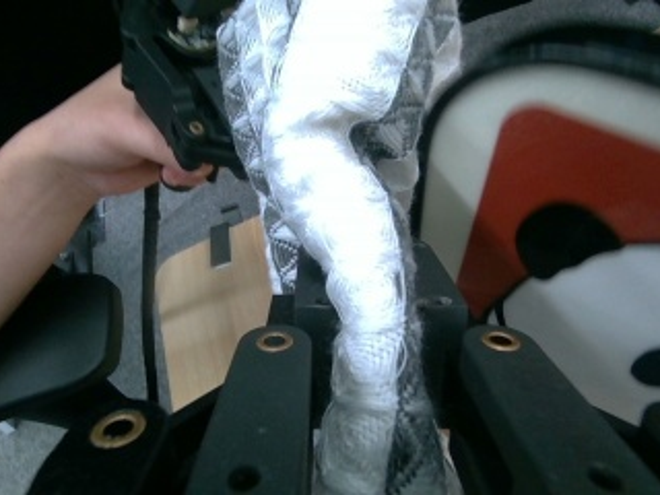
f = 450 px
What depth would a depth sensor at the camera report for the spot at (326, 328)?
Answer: approx. 0.081 metres
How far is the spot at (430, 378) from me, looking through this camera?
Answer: approx. 0.080 metres
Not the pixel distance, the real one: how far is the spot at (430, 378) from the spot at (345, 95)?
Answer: approx. 0.051 metres
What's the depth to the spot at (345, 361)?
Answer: approx. 0.074 metres
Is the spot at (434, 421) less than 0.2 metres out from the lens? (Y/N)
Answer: Y
